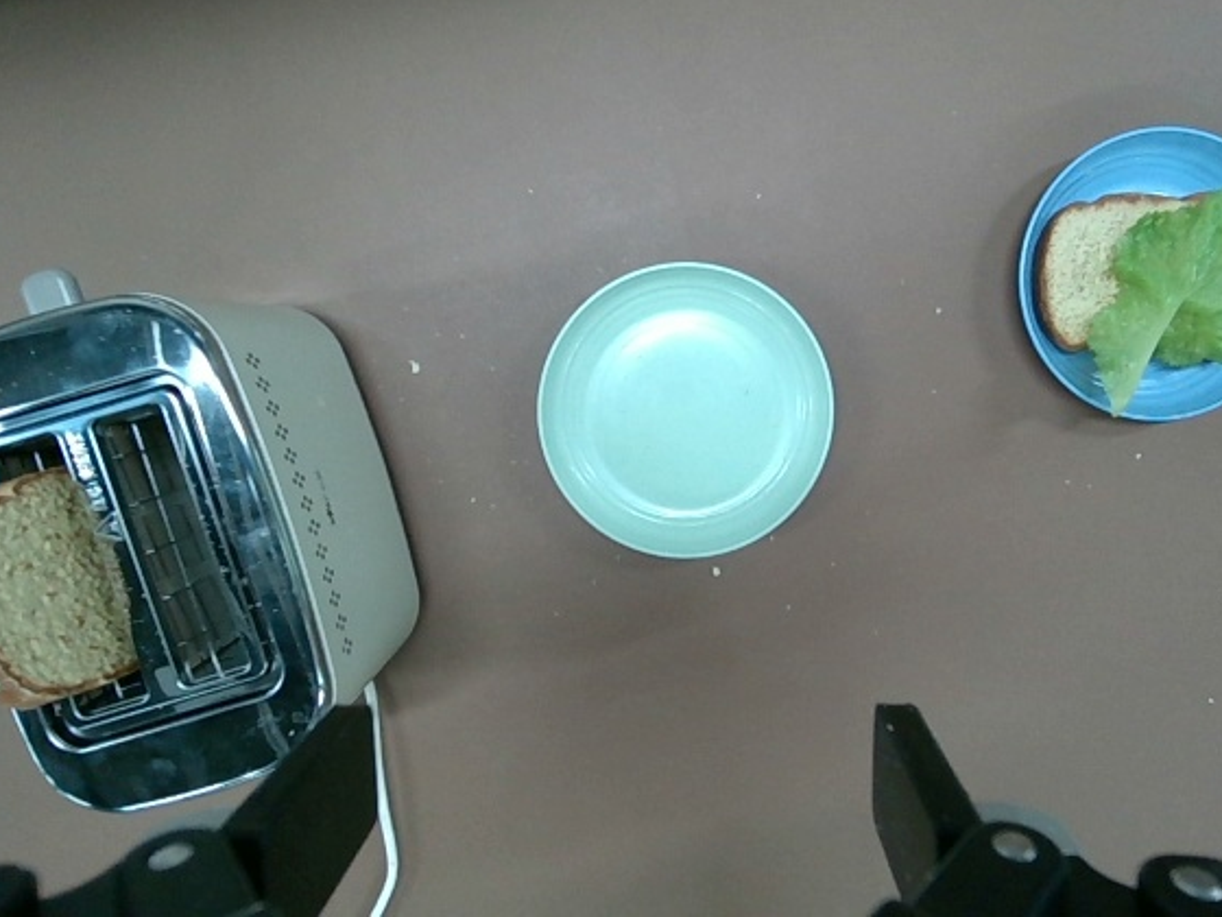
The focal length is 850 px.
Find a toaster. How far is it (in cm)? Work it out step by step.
Pixel: (210, 426)
Edges: (157, 295), (238, 782)
Apparent span = √((238 − 157)² + (782 − 295)²) = 494 px
Real span ≈ 24.5 cm
Distance from the camera = focal length × real span / apparent span = 850 × 24.5 / 494 = 42.2 cm
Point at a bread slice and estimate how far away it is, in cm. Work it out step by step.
Pixel: (51, 588)
Edges: (56, 470), (56, 699)
Apparent span = 699 − 470 = 229 px
Real span ≈ 10.8 cm
Distance from the camera = focal length × real span / apparent span = 850 × 10.8 / 229 = 40.1 cm
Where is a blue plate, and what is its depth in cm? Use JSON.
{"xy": [1177, 162], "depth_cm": 58.0}
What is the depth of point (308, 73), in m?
0.57
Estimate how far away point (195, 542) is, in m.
0.42
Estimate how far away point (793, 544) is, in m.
0.60
